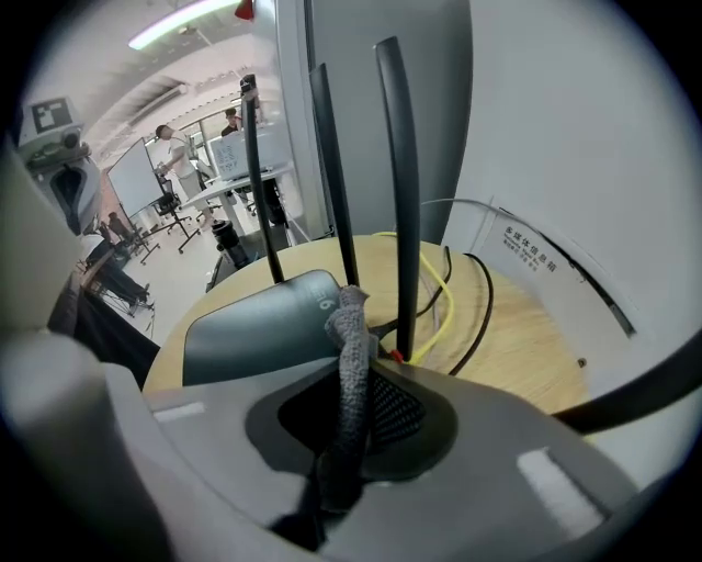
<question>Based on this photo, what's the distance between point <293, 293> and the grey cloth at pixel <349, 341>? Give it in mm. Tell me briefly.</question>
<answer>89 mm</answer>
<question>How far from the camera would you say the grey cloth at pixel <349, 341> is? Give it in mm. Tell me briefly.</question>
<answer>Depth: 97 mm.</answer>
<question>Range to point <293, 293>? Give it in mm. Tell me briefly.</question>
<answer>Estimated at 161 mm.</answer>
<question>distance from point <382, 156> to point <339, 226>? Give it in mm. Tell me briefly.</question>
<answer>I'd say 315 mm.</answer>
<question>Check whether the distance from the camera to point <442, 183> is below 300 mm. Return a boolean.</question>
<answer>false</answer>
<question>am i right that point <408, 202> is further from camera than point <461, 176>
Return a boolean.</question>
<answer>false</answer>
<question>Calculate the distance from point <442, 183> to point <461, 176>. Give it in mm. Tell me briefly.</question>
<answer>229 mm or so.</answer>
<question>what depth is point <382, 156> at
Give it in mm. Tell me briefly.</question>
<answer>Maybe 327 mm.</answer>
